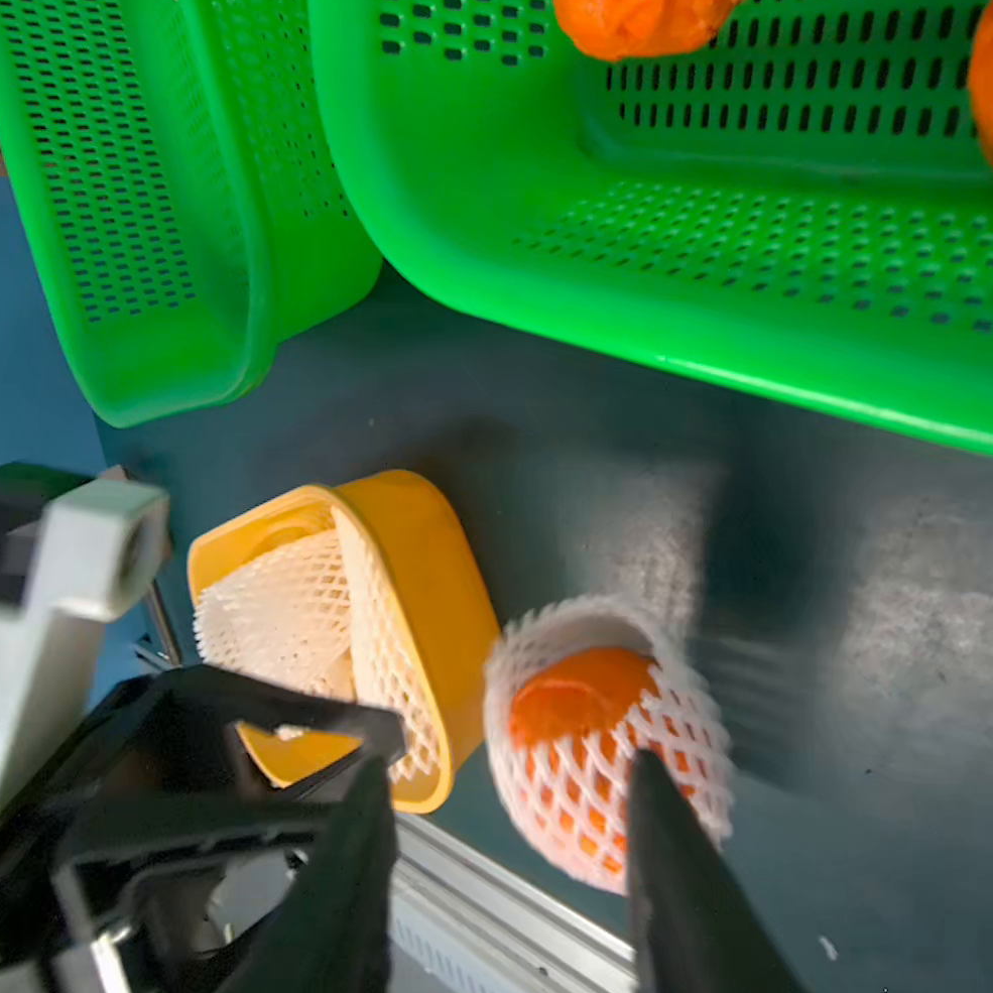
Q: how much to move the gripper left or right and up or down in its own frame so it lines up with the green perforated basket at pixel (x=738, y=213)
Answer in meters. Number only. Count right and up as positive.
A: (0.068, 0.050)
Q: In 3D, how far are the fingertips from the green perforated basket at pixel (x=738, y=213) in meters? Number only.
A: 0.159
